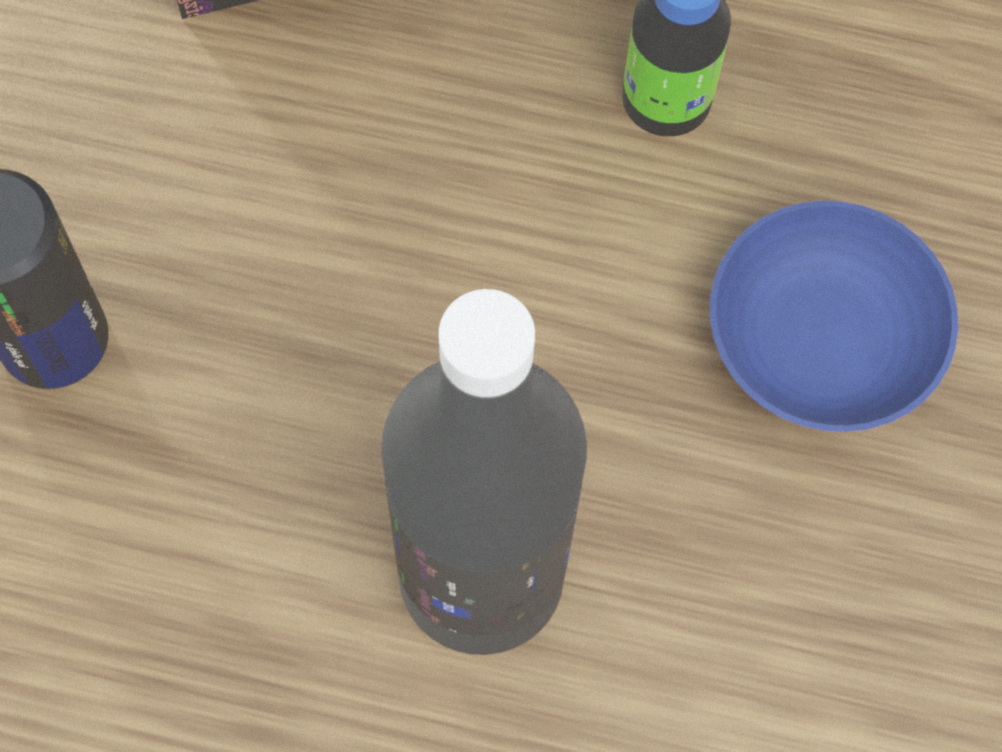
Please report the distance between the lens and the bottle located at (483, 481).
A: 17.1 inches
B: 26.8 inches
B
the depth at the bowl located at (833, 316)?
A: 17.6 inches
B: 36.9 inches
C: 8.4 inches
B
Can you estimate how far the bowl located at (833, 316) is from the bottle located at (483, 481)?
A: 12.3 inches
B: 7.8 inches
A
